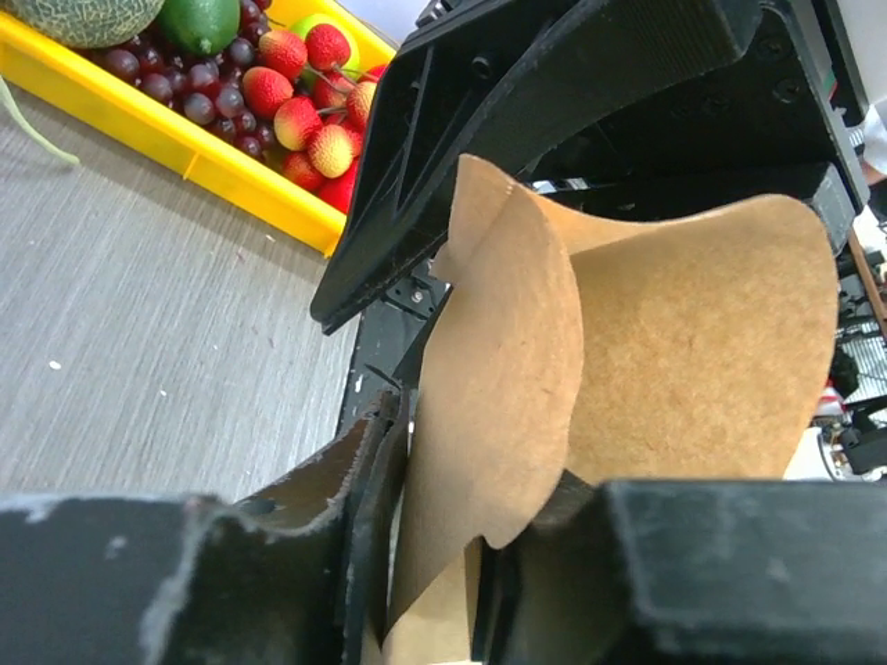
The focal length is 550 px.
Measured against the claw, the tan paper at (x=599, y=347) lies right.
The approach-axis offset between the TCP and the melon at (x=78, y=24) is 0.266m.
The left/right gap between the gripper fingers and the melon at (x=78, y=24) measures 0.211m to the left.
